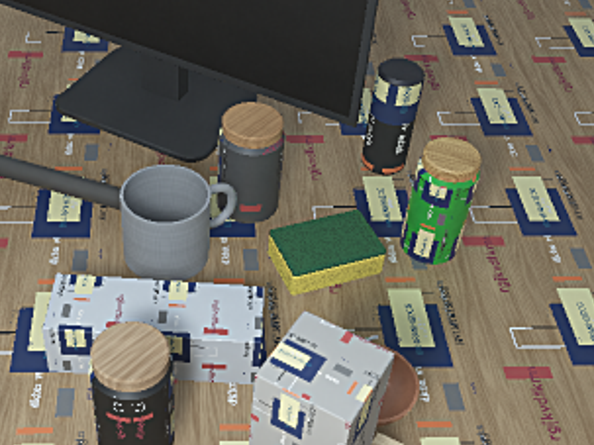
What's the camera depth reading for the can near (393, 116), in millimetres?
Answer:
1027 millimeters
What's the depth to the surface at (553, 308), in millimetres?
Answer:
956 millimeters
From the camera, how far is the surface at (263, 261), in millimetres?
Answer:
969 millimeters
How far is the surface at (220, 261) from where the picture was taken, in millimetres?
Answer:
963 millimeters
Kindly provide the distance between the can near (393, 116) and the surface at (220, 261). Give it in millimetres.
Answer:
256 millimeters
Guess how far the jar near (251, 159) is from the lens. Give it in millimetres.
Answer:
939 millimeters
